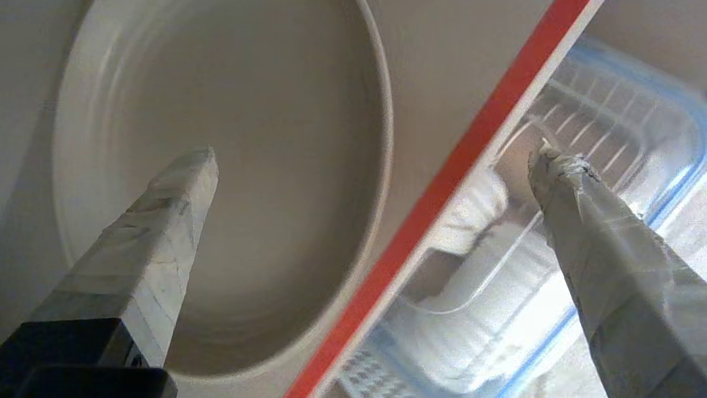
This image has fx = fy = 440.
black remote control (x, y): black remote control not found
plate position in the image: (x=286, y=74)
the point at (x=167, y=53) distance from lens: 22.3 centimetres
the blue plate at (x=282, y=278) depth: can't see any blue plate
